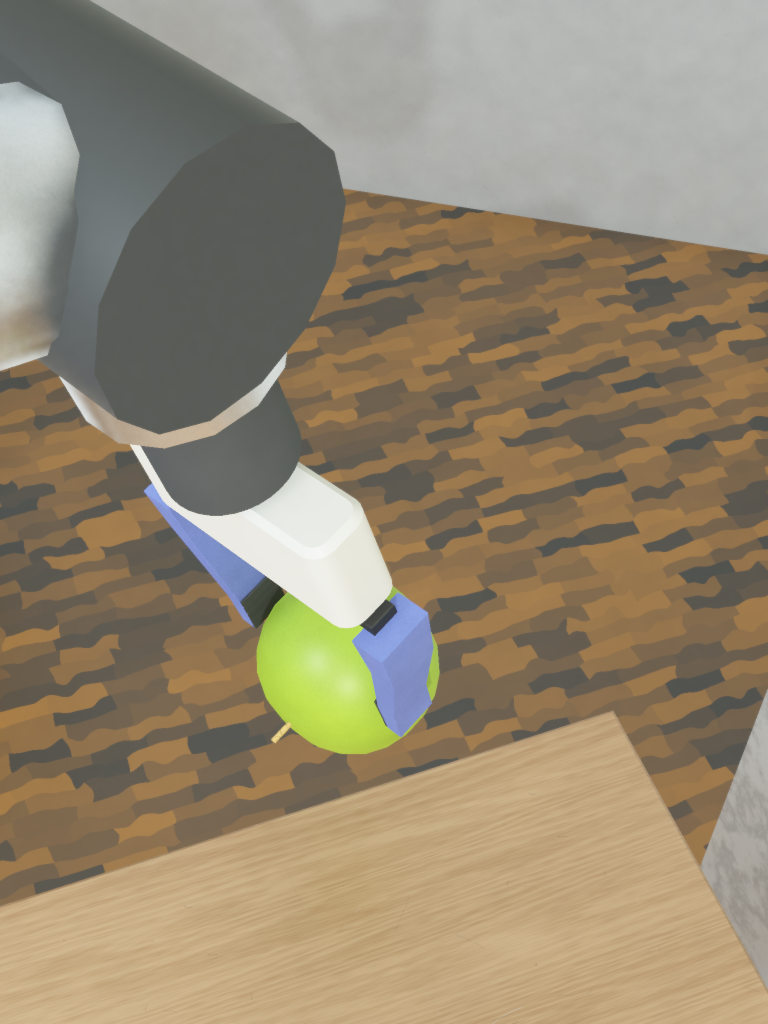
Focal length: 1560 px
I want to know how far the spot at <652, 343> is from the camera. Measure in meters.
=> 2.29
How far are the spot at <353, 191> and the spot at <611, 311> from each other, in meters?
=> 0.48
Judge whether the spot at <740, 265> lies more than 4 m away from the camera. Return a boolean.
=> false
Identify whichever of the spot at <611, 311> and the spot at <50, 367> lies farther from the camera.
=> spot at <611, 311>
